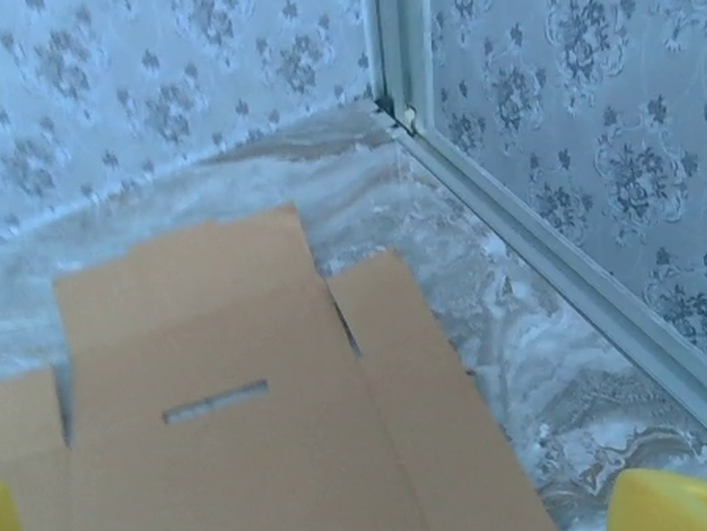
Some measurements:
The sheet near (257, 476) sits 0.295 m from the camera.
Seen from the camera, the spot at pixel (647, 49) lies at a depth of 0.313 m.
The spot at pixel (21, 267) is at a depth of 0.426 m.
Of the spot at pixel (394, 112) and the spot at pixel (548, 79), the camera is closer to the spot at pixel (548, 79).
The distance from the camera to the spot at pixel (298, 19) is 0.488 m.
